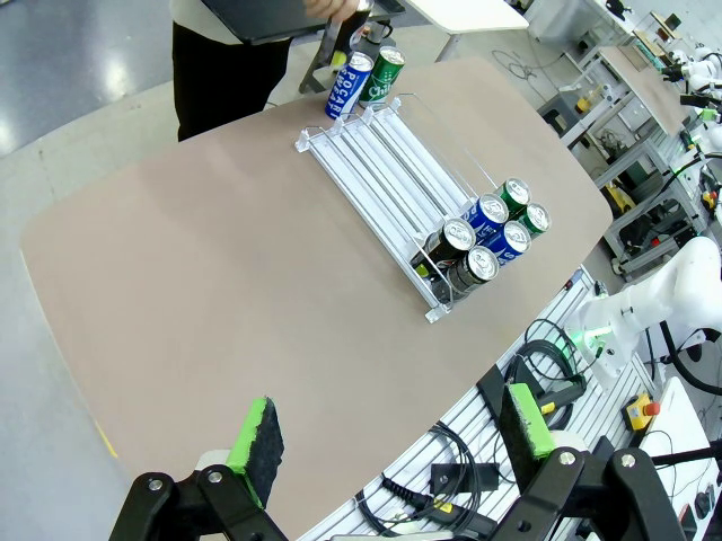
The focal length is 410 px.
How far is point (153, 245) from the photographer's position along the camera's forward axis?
1.759 ft

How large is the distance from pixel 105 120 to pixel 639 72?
2.832 m

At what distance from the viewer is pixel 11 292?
3.630ft

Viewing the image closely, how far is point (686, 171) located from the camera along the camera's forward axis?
1.800 meters

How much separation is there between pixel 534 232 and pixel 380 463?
1.390 ft

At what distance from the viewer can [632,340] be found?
2.756 feet

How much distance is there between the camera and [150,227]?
0.543m

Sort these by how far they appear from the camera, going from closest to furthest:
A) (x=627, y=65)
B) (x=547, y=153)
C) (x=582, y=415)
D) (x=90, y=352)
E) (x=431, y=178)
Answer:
(x=90, y=352), (x=431, y=178), (x=582, y=415), (x=547, y=153), (x=627, y=65)

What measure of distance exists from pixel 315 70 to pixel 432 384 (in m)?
1.808

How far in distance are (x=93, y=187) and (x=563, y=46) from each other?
14.898ft

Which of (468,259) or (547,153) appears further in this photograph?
(547,153)

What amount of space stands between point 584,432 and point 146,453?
927 millimetres

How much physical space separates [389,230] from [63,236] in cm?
51.8

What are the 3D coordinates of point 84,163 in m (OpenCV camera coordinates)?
(-1.170, -0.472, 1.407)

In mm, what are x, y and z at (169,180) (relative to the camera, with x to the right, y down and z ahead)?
(-297, -147, 578)

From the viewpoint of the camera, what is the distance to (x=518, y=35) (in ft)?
10.307

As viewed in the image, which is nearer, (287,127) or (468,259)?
(468,259)

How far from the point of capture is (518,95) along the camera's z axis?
100.6 cm

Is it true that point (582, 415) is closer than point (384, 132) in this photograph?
No

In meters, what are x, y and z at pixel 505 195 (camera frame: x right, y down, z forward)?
(0.230, -0.127, 0.613)

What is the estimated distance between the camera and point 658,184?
216.4 centimetres

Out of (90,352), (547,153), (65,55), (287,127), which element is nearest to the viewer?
(90,352)

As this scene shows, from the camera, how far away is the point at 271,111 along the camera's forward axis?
0.690 meters
